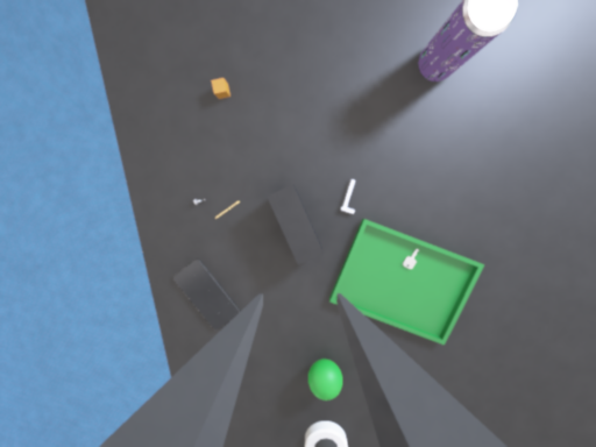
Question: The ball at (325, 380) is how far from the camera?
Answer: 41.5 centimetres

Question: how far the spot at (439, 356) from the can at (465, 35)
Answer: 55.4 centimetres

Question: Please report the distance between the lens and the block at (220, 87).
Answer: 39.7 centimetres

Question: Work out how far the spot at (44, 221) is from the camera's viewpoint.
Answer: 122.5 centimetres

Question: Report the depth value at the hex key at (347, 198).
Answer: 42.6 centimetres

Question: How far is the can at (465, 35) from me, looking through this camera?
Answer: 29.8 centimetres

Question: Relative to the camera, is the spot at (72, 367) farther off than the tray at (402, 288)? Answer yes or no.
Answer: yes

